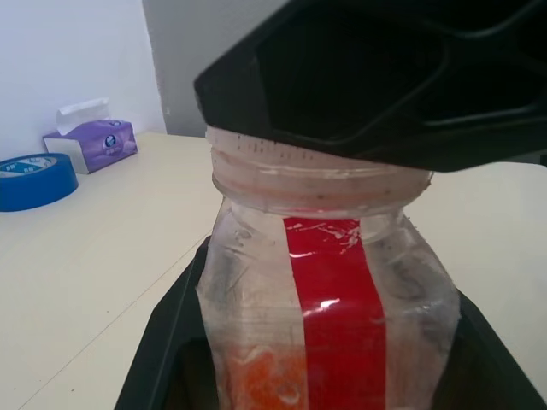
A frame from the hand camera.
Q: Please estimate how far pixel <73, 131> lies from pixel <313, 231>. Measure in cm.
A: 61.6cm
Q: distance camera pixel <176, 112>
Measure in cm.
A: 79.1cm
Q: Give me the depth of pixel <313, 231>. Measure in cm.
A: 6.1cm
